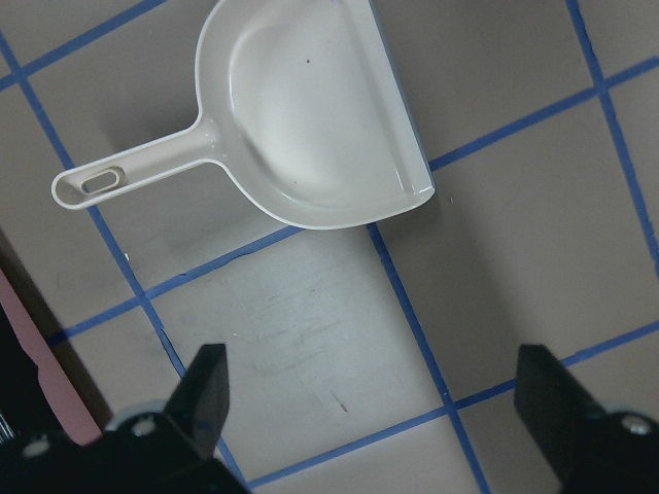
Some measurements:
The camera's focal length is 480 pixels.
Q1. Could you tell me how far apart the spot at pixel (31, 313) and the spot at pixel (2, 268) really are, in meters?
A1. 0.054

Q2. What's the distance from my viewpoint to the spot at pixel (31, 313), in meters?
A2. 0.486

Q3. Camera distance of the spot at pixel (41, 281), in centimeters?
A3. 48.3

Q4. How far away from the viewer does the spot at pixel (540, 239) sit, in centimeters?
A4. 45.6

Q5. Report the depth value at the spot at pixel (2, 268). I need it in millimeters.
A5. 482

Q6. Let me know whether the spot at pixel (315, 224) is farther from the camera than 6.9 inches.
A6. Yes

